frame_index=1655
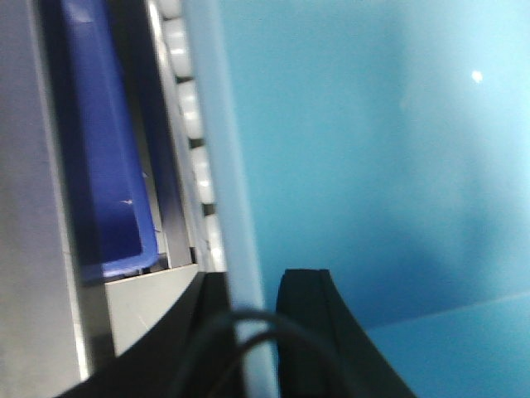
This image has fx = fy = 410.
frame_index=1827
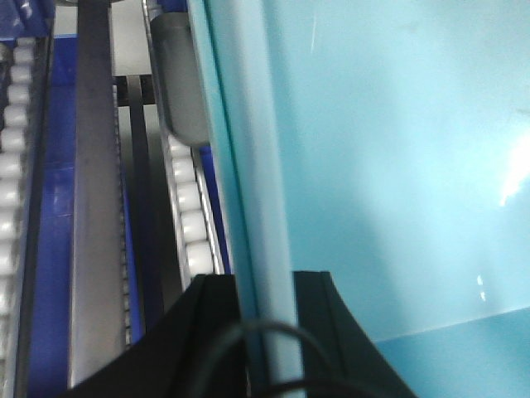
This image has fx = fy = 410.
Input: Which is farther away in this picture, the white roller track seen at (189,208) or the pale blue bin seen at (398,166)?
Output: the white roller track
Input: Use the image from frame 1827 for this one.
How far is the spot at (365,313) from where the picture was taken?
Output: 0.210 m
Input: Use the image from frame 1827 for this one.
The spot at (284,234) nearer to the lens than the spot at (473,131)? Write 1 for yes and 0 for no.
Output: 1
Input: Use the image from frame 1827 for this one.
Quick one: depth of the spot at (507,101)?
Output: 0.211 m
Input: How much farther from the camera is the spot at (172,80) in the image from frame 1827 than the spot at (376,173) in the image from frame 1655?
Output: 0.300 m
